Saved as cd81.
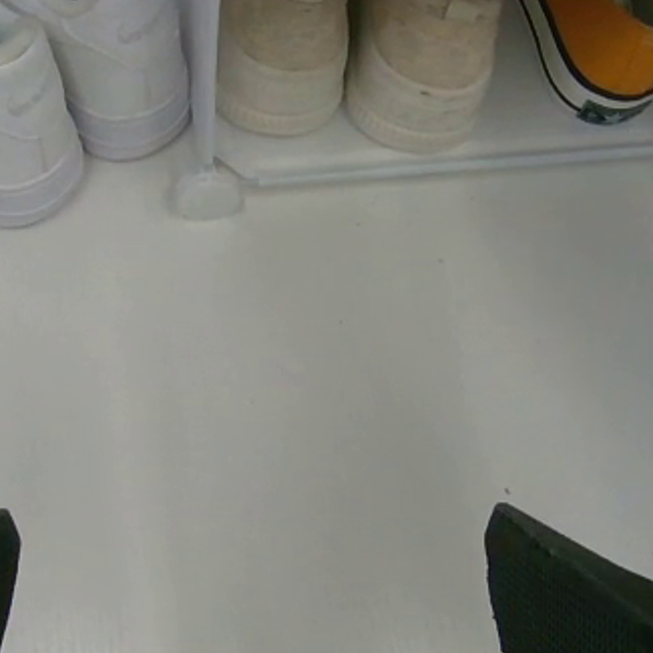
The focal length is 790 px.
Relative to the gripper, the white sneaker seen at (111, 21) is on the left.
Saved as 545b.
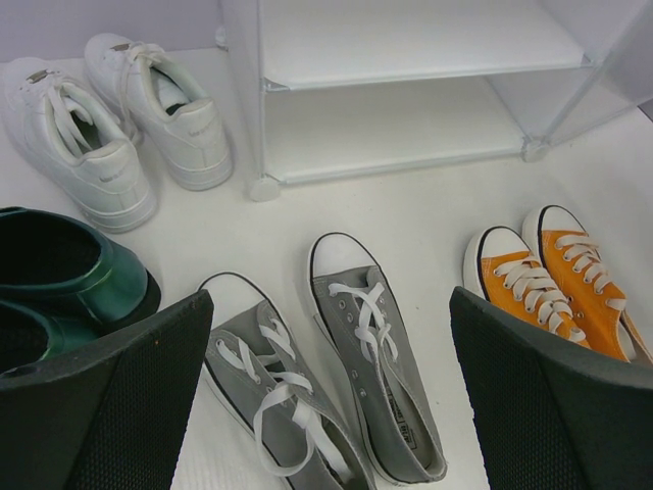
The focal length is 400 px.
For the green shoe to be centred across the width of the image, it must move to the right.
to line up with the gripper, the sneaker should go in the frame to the right.
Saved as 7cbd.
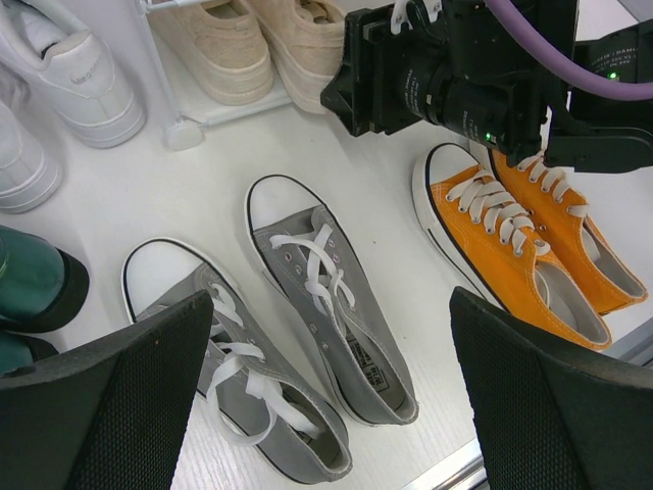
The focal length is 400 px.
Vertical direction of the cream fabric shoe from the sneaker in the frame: up
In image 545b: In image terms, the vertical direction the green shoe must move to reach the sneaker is up.
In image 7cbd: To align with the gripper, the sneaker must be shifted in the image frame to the right.
